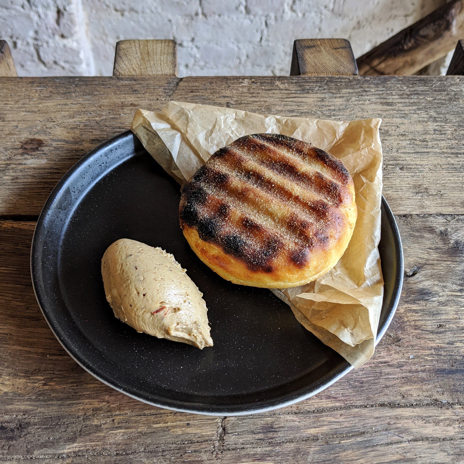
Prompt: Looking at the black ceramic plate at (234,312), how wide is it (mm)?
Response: I'd put it at 188mm.

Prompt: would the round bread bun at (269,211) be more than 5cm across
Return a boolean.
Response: true

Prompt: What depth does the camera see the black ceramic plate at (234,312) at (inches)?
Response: Roughly 14.2in.

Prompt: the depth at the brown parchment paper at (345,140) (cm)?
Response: The depth is 41.6cm.

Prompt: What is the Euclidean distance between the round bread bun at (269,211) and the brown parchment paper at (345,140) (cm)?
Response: About 8.9cm, straight-line.

